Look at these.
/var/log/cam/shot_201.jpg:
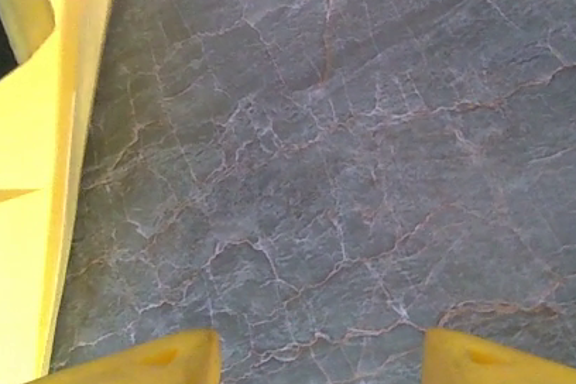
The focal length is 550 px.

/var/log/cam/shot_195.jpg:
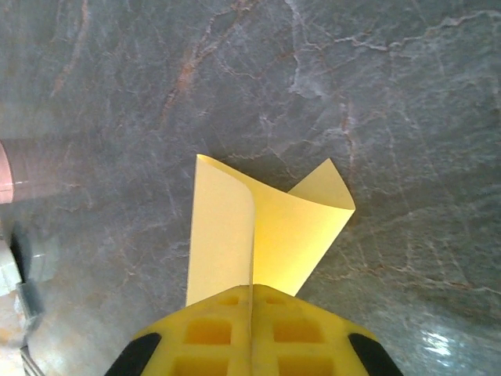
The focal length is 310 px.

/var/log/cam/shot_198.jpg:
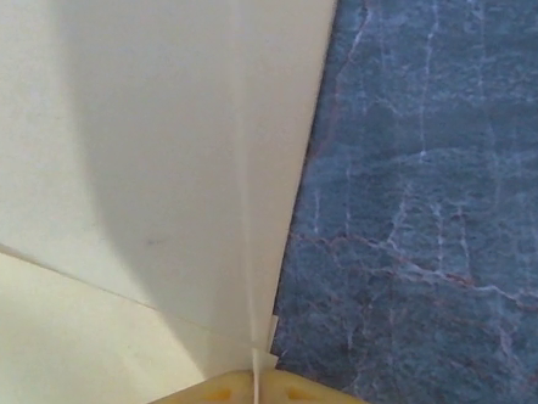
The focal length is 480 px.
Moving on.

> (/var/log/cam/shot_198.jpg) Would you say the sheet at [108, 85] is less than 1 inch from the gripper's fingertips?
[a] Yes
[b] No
b
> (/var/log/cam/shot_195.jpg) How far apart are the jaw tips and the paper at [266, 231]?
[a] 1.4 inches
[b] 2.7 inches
a
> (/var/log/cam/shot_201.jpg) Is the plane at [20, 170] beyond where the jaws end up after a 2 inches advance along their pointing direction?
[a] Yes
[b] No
a
